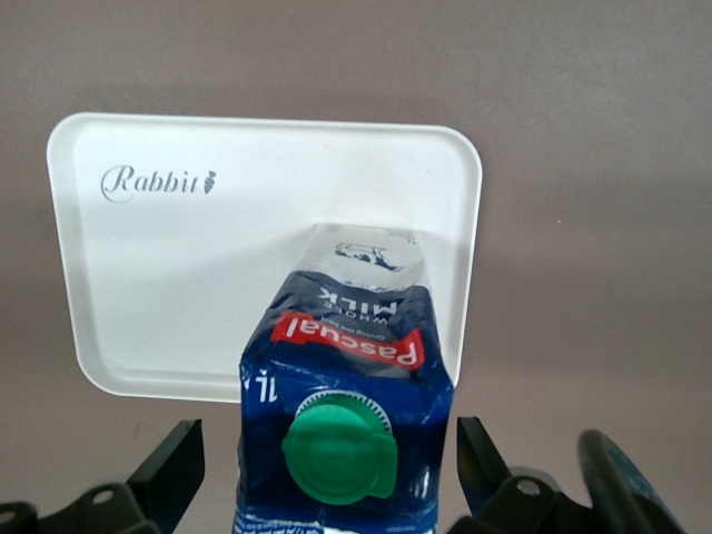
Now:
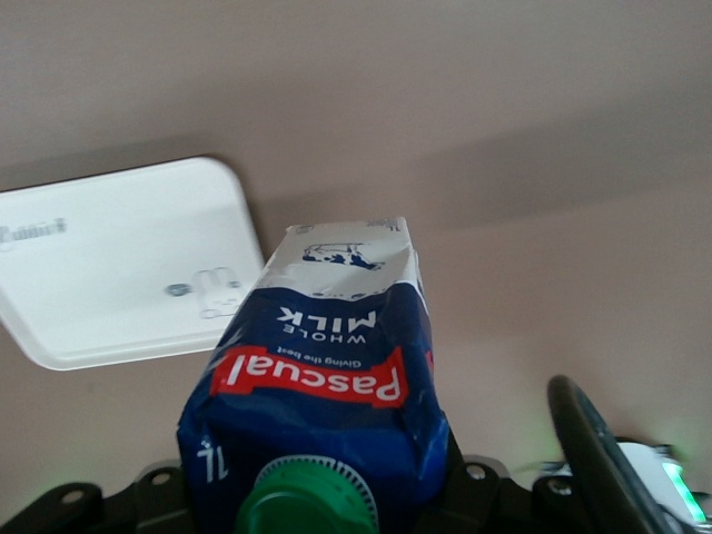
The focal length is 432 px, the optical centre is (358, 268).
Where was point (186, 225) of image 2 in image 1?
[385, 219]
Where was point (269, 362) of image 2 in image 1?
moved
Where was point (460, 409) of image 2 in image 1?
out of view
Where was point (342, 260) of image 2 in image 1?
moved
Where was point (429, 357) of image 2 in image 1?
moved
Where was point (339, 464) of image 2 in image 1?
moved
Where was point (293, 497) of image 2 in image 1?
moved
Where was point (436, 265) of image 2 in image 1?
[687, 350]
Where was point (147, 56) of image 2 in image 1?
out of view
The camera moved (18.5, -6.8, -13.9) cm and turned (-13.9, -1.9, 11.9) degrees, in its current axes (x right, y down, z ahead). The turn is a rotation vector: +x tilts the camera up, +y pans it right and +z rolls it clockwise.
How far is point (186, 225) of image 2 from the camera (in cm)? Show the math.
Match in image 1: (385, 219)
Lens distortion: small
Without the rotation = (385, 219) rotated by (13.9, 1.9, -11.9) degrees = (379, 102)
Disparity in x = 379 - 186 = 193 px
Pixels from centre = 379 - 358 = 21 px
Depth = (focal length * move right - pixels from centre * move ahead) / disparity = (432 * 18.5 - 21 * (-13.9)) / 193 = (7992 - (-291.9)) / 193 = 8283.9 / 193 = 42.9 cm
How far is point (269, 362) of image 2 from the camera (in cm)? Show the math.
Match in image 1: it moved, so can't triangulate
Estimated depth: about 11.3 cm
